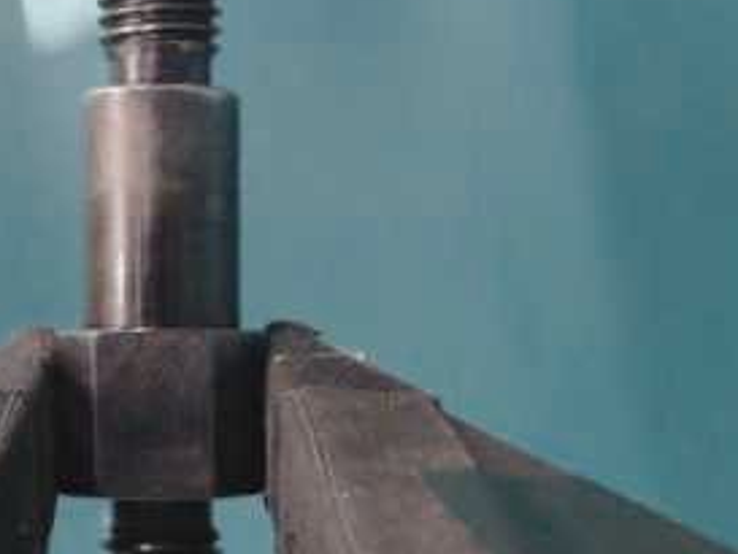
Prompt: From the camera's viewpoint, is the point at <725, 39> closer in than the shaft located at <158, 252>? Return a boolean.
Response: False

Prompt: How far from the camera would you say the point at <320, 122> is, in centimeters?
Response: 24.2 cm.

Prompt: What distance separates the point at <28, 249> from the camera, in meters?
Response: 0.235 m.

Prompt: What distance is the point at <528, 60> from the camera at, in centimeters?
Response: 24.5 cm.

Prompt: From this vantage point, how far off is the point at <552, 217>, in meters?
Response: 0.240 m.

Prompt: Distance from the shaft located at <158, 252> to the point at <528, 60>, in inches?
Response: 4.0 in.

